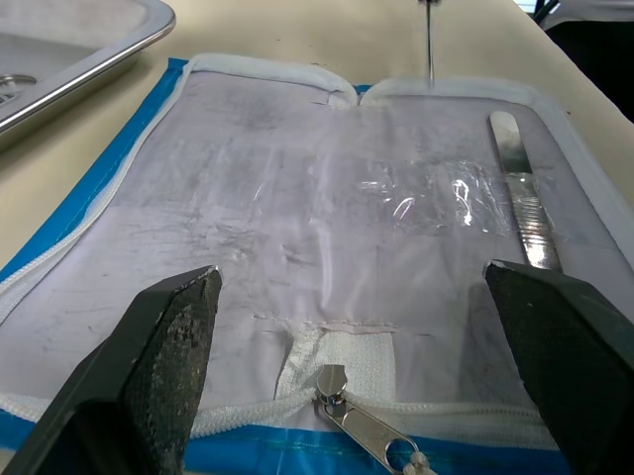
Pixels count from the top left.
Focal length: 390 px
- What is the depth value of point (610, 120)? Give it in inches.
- 7.2 in or so.
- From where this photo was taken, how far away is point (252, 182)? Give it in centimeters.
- Point (252, 182) sits about 14.2 cm away.
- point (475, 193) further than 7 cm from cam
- Yep
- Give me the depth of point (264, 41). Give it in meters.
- About 0.250 m.
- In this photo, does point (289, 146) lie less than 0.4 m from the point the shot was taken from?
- Yep
